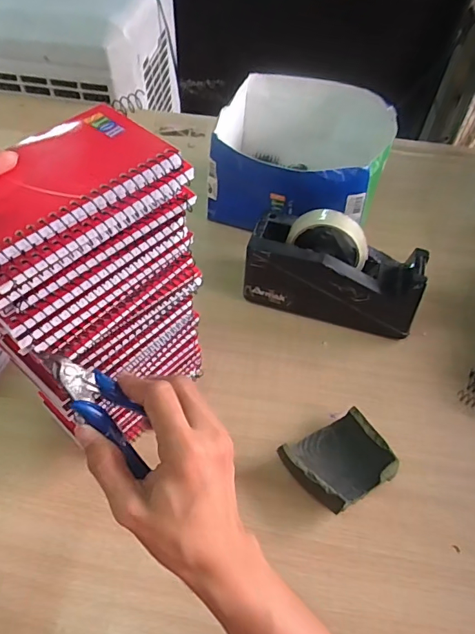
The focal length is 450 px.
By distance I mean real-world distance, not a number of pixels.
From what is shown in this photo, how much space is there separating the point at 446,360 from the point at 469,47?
1817mm

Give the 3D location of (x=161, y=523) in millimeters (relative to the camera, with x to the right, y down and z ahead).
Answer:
(-44, 120, 262)

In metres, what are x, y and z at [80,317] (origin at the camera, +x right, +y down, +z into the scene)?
(-0.101, 0.001, 0.290)

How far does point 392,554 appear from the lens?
417 millimetres

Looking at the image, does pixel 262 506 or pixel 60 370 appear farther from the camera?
pixel 262 506

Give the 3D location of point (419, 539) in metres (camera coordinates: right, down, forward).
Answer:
(0.174, 0.212, 0.432)

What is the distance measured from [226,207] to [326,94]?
23.5 cm

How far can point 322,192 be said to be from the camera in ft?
1.83

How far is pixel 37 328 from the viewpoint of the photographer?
0.27 m

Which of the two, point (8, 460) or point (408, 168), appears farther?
point (408, 168)

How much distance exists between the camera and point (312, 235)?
53.0 cm

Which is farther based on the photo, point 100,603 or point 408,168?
point 408,168

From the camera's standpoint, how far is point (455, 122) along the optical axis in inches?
76.51

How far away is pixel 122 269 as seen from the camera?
0.29m

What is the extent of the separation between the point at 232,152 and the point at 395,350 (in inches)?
12.62

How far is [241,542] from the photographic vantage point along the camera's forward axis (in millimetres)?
291

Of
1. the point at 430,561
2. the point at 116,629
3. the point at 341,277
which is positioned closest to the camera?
the point at 116,629

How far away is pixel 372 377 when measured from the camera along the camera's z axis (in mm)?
530

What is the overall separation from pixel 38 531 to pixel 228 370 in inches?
9.68

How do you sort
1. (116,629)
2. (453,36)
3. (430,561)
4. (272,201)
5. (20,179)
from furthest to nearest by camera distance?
(453,36) > (272,201) > (430,561) > (116,629) > (20,179)

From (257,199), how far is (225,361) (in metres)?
0.23

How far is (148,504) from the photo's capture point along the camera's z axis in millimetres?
263

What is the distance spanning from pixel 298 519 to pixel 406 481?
12.2 centimetres
